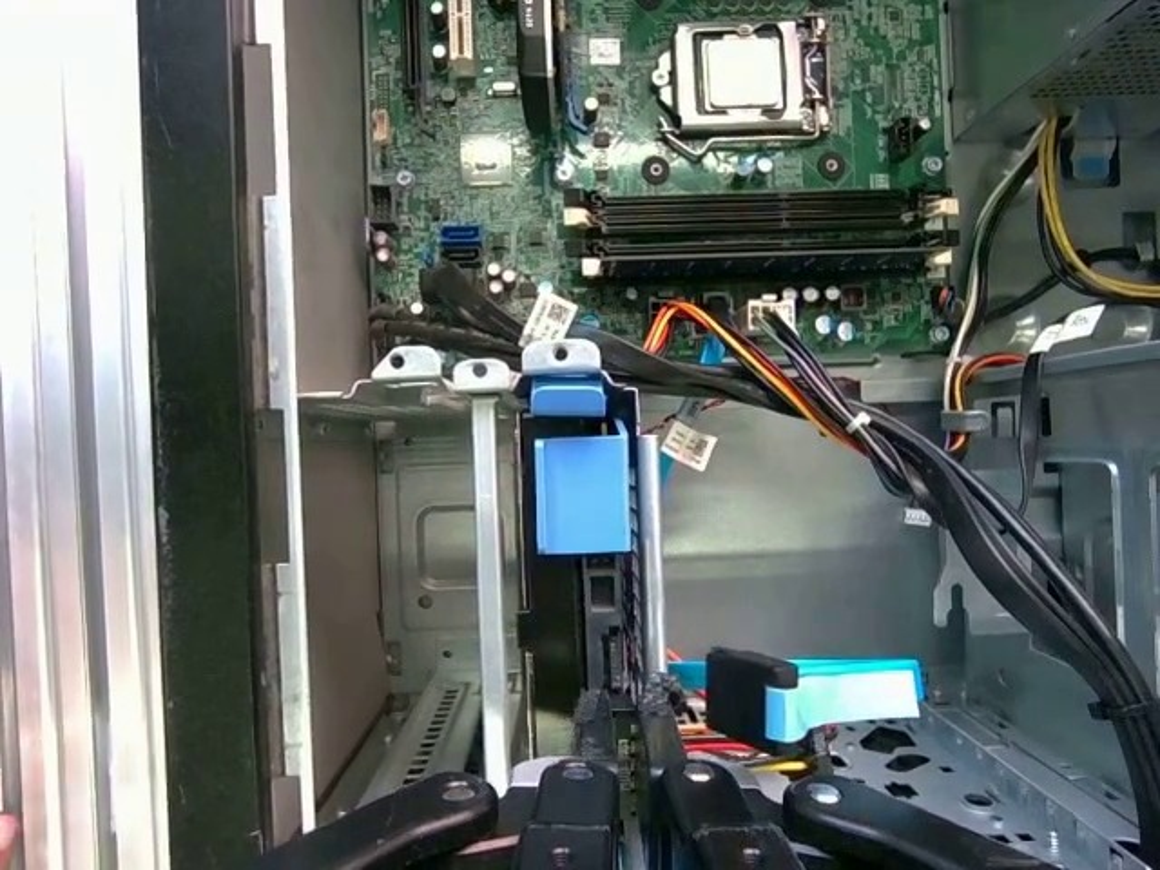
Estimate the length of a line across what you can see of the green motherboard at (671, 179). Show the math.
True span ~ 24.2 cm
Endpoints: (370, 179), (945, 179)
Span in the image = 945 - 370 = 575 px
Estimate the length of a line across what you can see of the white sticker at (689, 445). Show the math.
True span ~ 1.7 cm
Endpoints: (667, 436), (710, 455)
Span in the image = sqrt((710 - 667)**2 + (455 - 436)**2) = 47 px
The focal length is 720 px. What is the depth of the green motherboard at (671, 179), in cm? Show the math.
Depth = focal length * true span / span in the image = 720 * 24.2 / 575 = 30.3 cm
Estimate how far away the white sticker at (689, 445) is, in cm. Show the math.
Depth = focal length * true span / span in the image = 720 * 1.7 / 47 = 26.0 cm
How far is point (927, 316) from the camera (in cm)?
30.4
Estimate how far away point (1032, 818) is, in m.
0.210
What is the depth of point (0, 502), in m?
0.311
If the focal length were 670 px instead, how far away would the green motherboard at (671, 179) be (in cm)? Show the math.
Depth = focal length * true span / span in the image = 670 * 24.2 / 575 = 28.2 cm
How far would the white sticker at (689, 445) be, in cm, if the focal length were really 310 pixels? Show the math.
Depth = focal length * true span / span in the image = 310 * 1.7 / 47 = 11.2 cm
